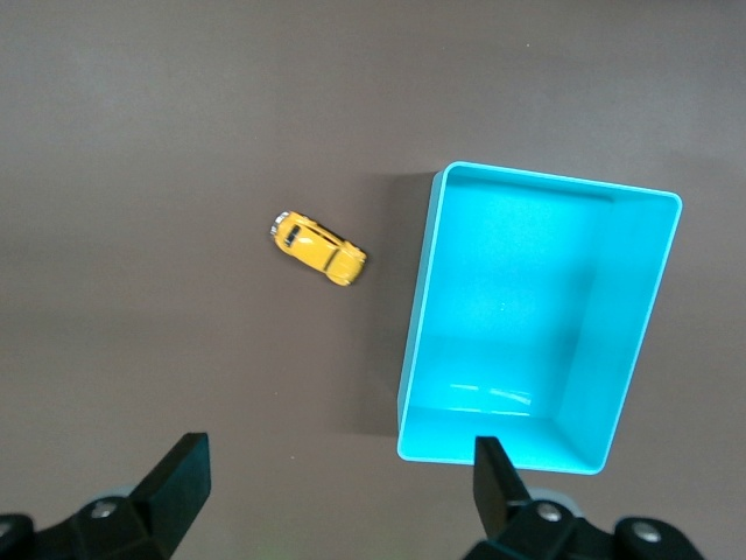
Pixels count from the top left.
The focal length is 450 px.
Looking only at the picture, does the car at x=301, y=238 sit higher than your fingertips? yes
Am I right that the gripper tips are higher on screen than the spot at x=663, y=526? yes
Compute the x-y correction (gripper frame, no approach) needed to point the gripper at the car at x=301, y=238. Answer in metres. 0.068 to the left, then 0.068 up
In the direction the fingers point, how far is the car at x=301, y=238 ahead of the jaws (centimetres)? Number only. 34.3
